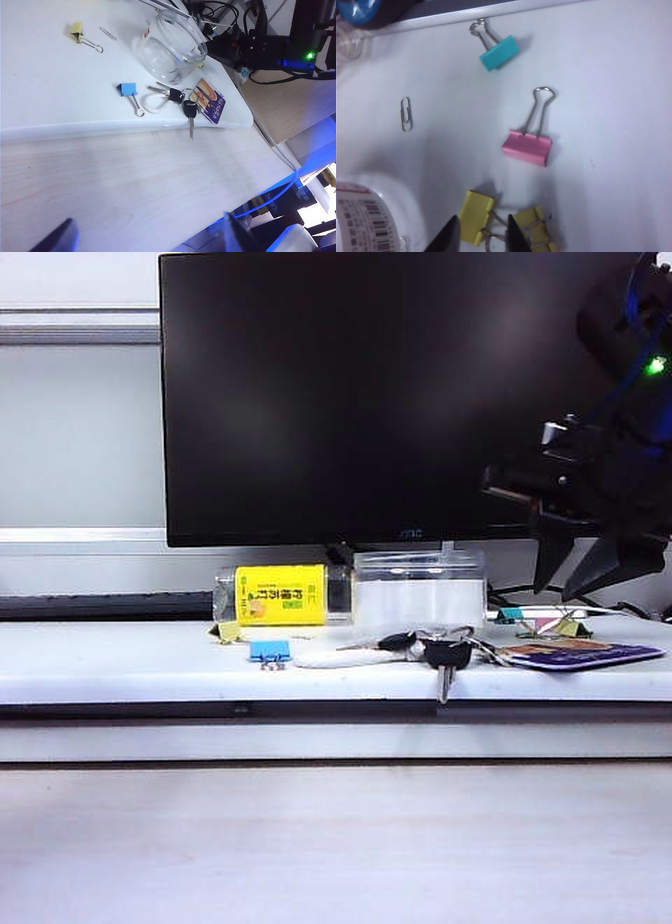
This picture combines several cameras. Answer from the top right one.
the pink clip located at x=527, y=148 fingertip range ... 2.0 inches
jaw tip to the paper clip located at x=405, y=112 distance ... 4.5 inches
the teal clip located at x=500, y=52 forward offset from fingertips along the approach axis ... 3.9 inches
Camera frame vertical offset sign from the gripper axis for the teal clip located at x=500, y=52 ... up
